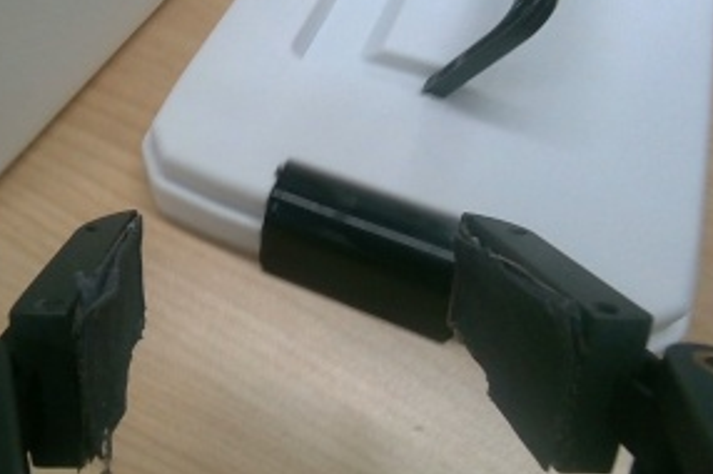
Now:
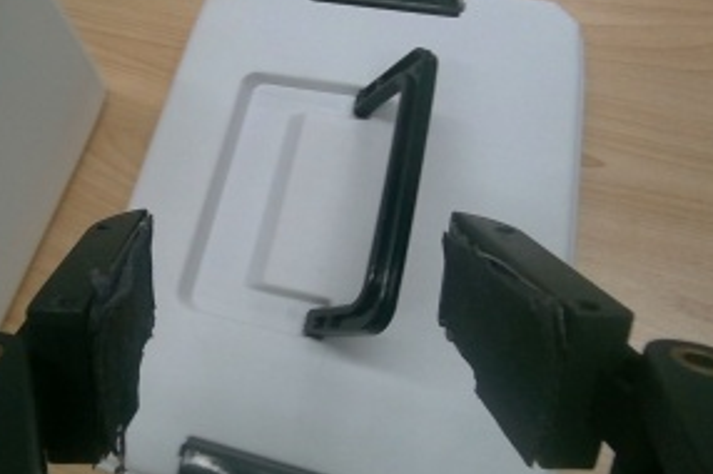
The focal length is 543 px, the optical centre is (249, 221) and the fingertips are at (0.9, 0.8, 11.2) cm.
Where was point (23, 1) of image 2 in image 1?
out of view
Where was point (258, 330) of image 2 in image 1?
[372, 87]
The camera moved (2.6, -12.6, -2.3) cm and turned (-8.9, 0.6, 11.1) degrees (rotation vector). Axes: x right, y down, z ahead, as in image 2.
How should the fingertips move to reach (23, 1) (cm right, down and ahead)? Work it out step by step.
Same point in image 1: out of view, so can't triangulate
Depth by eye ~ 19.8 cm
Right of the camera = (x - centre x) * depth / focal length = (23 - 249) * 19.8 / 543 = -8.2 cm
Down from the camera = (y - centre y) * depth / focal length = (1 - 221) * 19.8 / 543 = -8.0 cm
Offset = (right, down, depth) - fingertips = (-8.2, -8.0, 19.8) - (0.9, 0.8, 11.2) = (-9.1, -8.8, 8.6) cm
Between the fingers? no
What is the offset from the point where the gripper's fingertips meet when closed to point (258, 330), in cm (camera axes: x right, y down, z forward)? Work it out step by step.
Same point in image 1: (372, 87)
Lens distortion: small
With the camera's turn undone = (372, 87) rotated by (8.9, -0.6, -11.1) degrees = (335, -28)
Shift in y = -28 - 330 = -358 px
Pixels from centre = -28 - 221 = -249 px
Depth = (focal length * move down - pixels from centre * move ahead) / shift = (543 * (-12.6) - (-249) * (-2.3)) / (-358) = (-6841.8 - 572.7) / (-358) = -7414.5 / (-358) = 20.7 cm
Right of the camera = (x - centre x) * depth / focal length = (258 - 249) * 20.7 / 543 = 0.3 cm
Down from the camera = (y - centre y) * depth / focal length = (330 - 221) * 20.7 / 543 = 4.2 cm
Offset = (right, down, depth) - fingertips = (0.3, 4.2, 20.7) - (0.9, 0.8, 11.2) = (-0.6, 3.4, 9.5) cm
Between the fingers? no
